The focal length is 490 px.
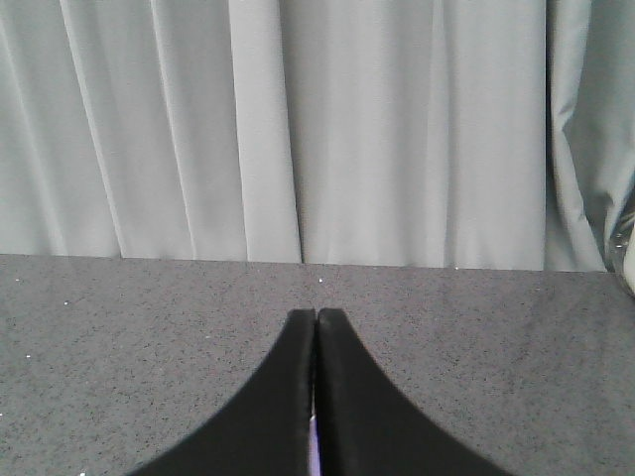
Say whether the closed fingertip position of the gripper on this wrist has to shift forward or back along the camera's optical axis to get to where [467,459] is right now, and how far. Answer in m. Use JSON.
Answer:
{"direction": "back", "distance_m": 0.058}

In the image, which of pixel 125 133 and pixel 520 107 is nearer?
pixel 520 107

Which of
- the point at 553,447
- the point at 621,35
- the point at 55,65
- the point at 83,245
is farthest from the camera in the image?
the point at 83,245

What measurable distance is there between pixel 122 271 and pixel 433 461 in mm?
839

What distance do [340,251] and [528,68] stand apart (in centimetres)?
37.8

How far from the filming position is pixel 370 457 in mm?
62

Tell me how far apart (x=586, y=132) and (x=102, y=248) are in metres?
0.791

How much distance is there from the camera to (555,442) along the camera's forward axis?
48.0 centimetres

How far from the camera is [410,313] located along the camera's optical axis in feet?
2.221

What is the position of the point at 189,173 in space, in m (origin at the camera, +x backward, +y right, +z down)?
(-0.773, -0.198, -0.078)

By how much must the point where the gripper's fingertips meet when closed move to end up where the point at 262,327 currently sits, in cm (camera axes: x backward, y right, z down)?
(-54.9, -7.2, 11.2)

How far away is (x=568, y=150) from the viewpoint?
0.668m

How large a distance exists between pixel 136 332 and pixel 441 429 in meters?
0.671

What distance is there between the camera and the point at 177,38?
682 millimetres

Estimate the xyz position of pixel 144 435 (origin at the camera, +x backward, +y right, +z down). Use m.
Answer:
(-0.519, -0.178, 0.222)

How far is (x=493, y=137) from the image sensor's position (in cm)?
69.4

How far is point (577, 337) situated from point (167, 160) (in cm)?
63.6

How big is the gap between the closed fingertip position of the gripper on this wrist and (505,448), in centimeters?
44.2

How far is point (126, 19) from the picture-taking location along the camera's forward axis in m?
0.702

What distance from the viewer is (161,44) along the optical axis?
680 millimetres

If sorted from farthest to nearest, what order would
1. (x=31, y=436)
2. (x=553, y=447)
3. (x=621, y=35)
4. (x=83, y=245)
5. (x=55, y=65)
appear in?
(x=83, y=245) > (x=55, y=65) > (x=621, y=35) > (x=31, y=436) > (x=553, y=447)

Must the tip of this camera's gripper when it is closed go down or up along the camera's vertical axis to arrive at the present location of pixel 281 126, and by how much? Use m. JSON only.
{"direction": "up", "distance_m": 0.169}

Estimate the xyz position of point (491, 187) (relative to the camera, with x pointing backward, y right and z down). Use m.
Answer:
(-0.726, 0.257, -0.051)

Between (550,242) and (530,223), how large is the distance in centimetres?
5.3

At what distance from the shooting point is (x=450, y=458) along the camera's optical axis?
2.44 inches

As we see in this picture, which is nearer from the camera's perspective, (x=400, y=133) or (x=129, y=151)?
(x=400, y=133)

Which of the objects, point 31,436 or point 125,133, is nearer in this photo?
point 31,436
